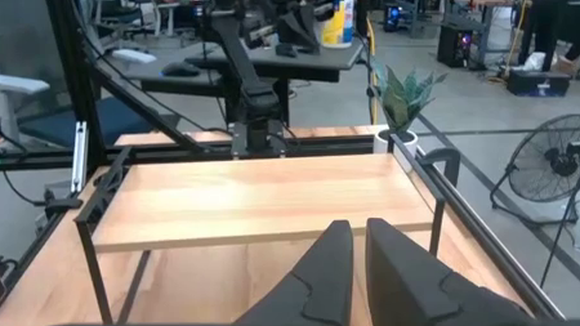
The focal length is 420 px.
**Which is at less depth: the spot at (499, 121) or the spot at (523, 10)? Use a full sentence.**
In this photo, of the spot at (499, 121) and the spot at (523, 10), the one closer to the camera is the spot at (499, 121).

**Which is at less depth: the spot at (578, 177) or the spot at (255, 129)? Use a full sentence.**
In this photo, of the spot at (578, 177) and the spot at (255, 129), the one closer to the camera is the spot at (255, 129).

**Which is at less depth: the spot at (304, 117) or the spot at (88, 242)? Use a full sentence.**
In this photo, of the spot at (304, 117) and the spot at (88, 242), the one closer to the camera is the spot at (88, 242).

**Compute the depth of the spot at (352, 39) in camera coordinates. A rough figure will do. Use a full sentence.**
Seen from the camera, the spot at (352, 39) lies at a depth of 5 feet.

